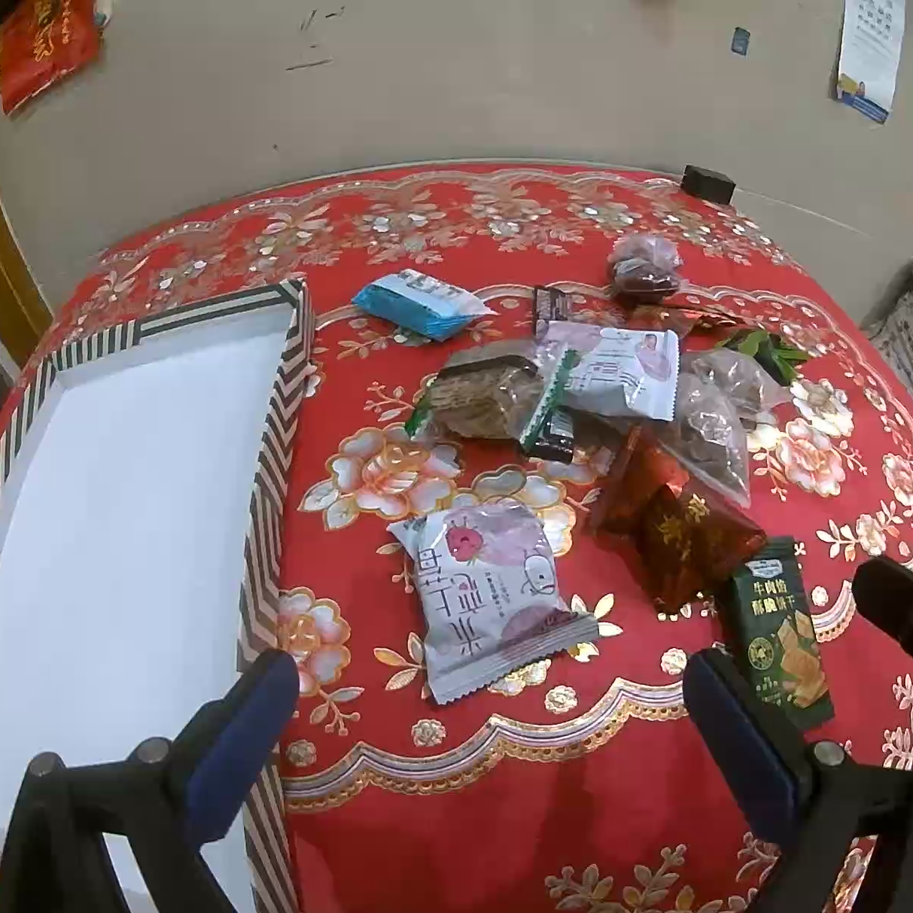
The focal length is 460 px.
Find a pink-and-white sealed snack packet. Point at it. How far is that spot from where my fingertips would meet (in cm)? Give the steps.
Where the fingertips would meet: at (488, 639), depth ~ 13.1 cm
Pink-and-white sealed snack packet: at (490, 595), depth ~ 16.6 cm
Ahead = object depth - fingertip depth = 16.6 - 13.1 = 3.5 cm
Right of the fingertips ~ 0.1 cm
Down from the fingertips ~ -0.7 cm
Straight-line distance = sqrt(ahead**2 + right**2 + down**2) = sqrt(3.5**2 + 0.1**2 + (-0.7)**2) = 3.6 cm
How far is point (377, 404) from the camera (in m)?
0.232
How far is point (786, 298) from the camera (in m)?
0.337
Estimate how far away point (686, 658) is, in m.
0.177
